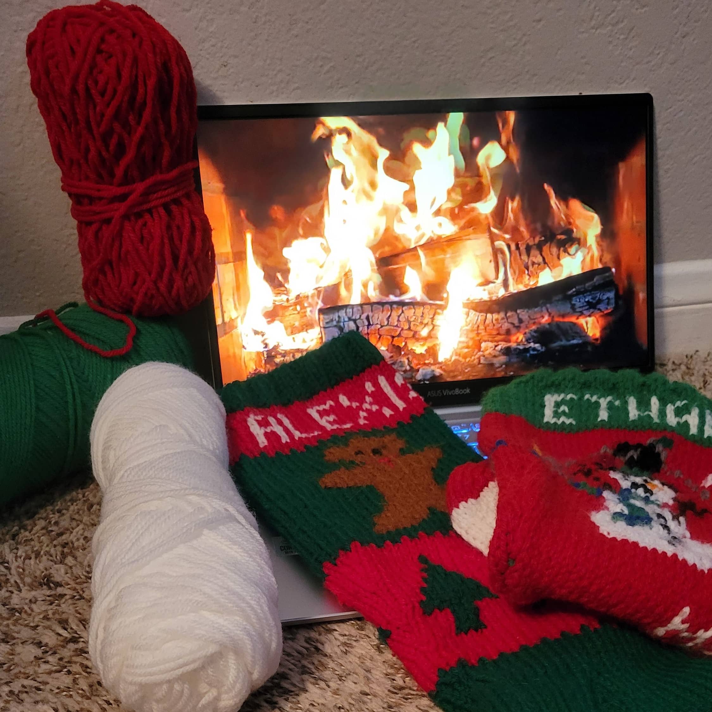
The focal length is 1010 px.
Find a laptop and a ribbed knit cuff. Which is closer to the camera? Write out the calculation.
Laptop: pixel (427, 247), depth ~ 82.7 cm
Ribbed knit cuff: pixel (305, 374), depth ~ 74.0 cm
Depths: 74.0 < 82.7
Closer to the camera: ribbed knit cuff
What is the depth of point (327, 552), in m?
0.612
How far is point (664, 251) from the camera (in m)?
0.917
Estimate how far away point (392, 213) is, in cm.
81.9
